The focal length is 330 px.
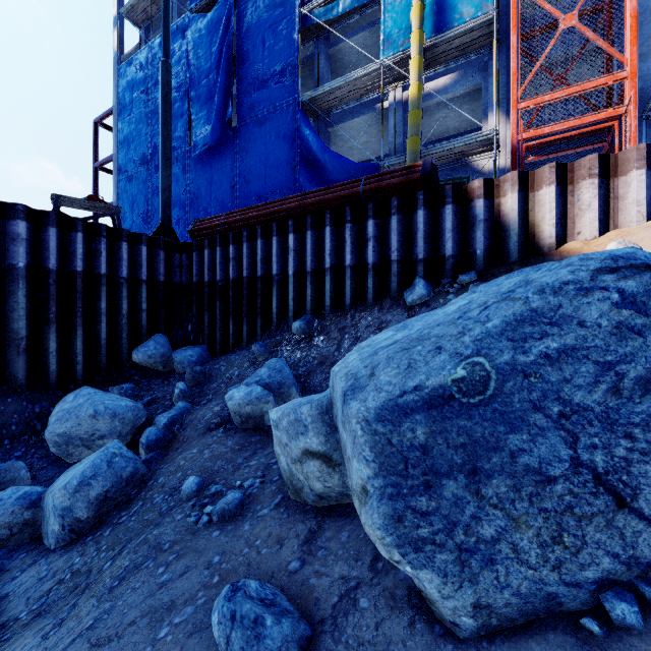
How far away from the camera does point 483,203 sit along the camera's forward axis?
18.0ft

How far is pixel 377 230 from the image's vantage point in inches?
258

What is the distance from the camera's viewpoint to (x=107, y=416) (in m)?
5.29

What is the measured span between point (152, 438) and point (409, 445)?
17.0ft

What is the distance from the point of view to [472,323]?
1.16 m

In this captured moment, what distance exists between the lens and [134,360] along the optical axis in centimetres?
784

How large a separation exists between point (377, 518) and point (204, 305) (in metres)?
8.92

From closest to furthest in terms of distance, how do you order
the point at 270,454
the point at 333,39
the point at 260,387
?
the point at 270,454, the point at 260,387, the point at 333,39

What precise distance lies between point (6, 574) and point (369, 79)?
1768 centimetres

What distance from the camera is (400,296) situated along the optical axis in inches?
243

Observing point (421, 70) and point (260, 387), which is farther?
point (421, 70)

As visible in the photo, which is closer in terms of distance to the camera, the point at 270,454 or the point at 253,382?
the point at 270,454

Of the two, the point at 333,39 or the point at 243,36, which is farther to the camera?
the point at 333,39

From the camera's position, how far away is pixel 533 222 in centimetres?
523

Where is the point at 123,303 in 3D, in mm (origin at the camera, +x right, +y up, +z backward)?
(-5171, 560, -8336)

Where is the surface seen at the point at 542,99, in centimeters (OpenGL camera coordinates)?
(613, 639, -920)

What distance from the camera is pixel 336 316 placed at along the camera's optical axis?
682cm

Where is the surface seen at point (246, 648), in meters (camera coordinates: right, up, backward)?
(-0.27, -1.12, -1.13)

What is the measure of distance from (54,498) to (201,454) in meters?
1.56

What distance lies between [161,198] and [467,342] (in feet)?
37.1

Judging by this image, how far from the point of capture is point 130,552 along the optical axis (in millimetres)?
2596

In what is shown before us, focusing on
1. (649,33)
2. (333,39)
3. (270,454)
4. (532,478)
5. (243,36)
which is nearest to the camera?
(532,478)

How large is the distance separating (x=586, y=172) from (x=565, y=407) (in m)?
5.49
